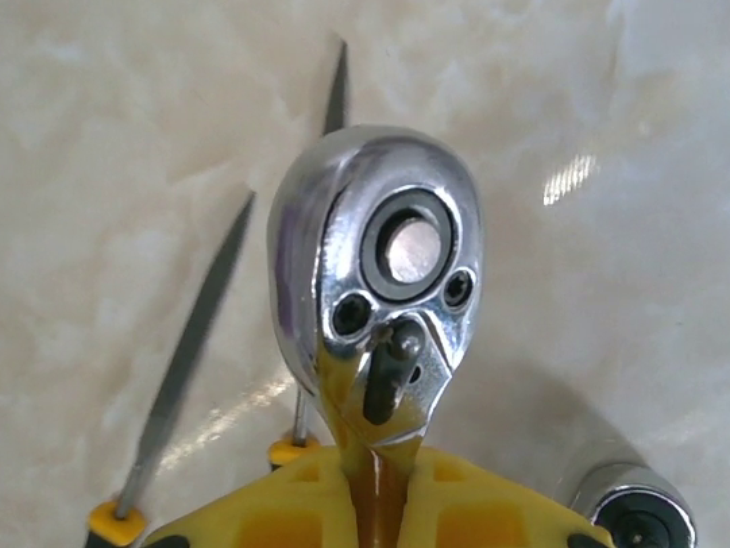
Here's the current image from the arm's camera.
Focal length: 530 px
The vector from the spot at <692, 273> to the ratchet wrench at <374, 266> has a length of 4.1 inches.
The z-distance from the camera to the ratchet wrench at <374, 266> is 2.8 inches.
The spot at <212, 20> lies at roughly 6.1 inches from the camera.
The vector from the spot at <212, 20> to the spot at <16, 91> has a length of 2.9 inches.
